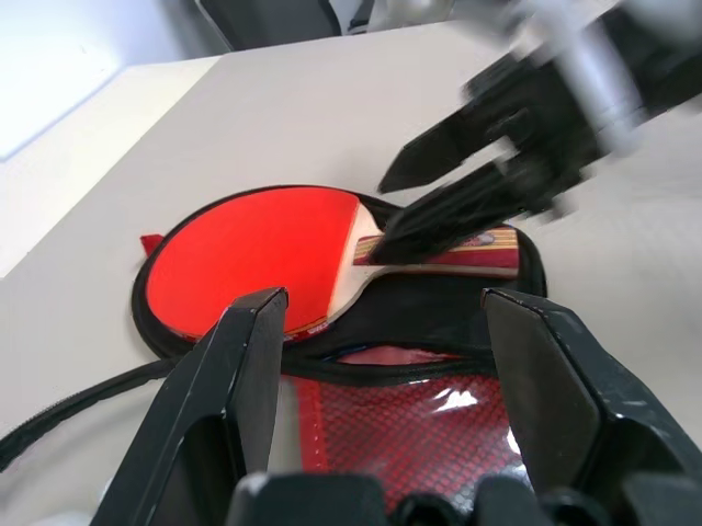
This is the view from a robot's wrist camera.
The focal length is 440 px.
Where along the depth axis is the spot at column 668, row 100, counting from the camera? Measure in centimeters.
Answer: 15.5 centimeters
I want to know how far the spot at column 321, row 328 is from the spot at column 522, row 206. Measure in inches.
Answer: 5.0 inches
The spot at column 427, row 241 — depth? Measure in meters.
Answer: 0.188 meters
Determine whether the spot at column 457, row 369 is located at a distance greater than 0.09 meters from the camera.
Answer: yes
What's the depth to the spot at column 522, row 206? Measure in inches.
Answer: 6.8 inches
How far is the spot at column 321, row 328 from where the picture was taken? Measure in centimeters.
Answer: 24.6 centimeters
